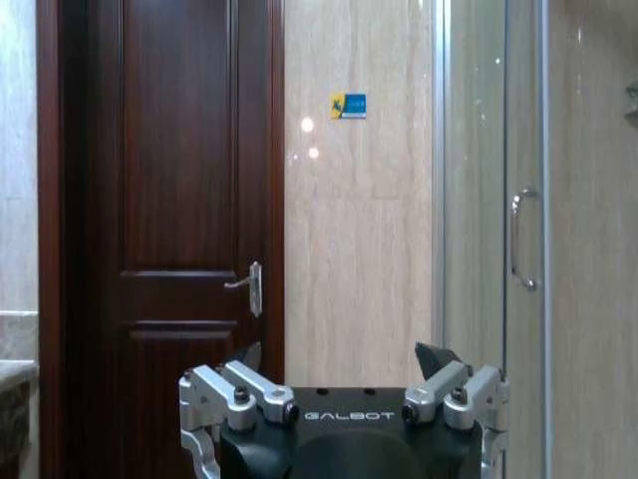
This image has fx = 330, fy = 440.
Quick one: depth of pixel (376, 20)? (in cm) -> 111.7 centimetres
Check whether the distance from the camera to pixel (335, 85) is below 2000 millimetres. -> yes
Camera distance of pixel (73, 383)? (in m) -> 1.107 metres
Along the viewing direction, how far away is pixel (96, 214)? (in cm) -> 117.6 centimetres
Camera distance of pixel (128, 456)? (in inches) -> 45.8 inches
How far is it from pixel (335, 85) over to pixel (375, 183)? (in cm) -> 29.0 centimetres
